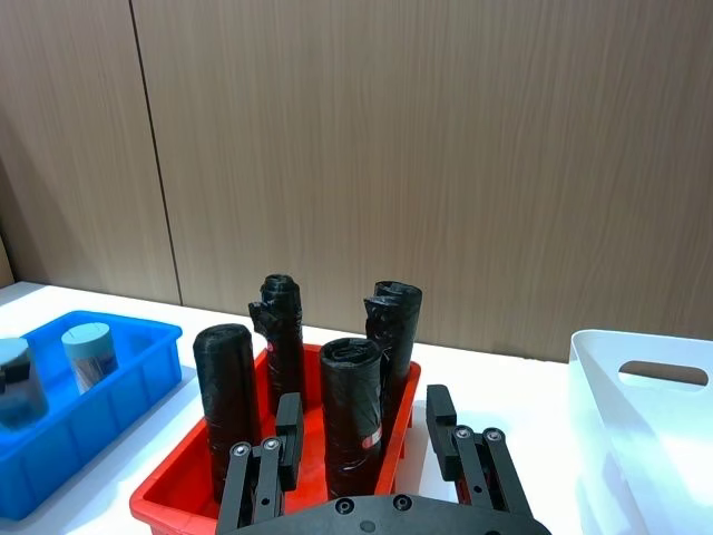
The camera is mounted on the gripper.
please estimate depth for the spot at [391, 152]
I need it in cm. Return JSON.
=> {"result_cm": 54.8}
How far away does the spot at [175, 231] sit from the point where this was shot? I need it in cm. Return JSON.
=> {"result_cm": 70.0}
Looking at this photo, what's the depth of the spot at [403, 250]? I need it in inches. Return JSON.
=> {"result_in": 23.2}
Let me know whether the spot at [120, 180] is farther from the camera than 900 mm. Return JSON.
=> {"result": false}
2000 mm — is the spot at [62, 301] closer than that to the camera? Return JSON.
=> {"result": true}
